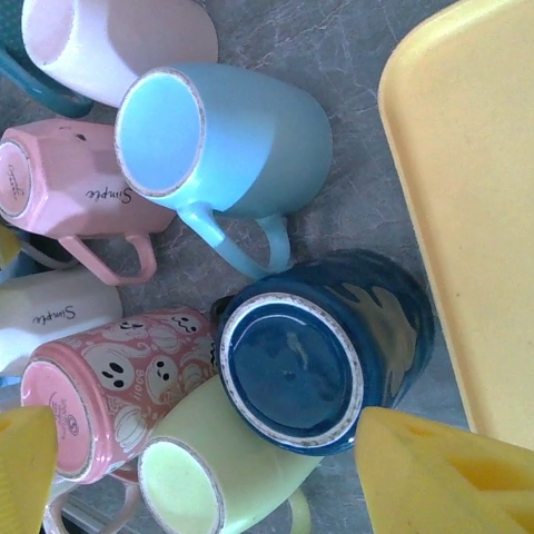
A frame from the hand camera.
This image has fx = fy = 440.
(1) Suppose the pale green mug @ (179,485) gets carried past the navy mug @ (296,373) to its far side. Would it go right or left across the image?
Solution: right
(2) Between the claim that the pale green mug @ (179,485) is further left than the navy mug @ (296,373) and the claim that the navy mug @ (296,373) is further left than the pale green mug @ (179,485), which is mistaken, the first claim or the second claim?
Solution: the second claim
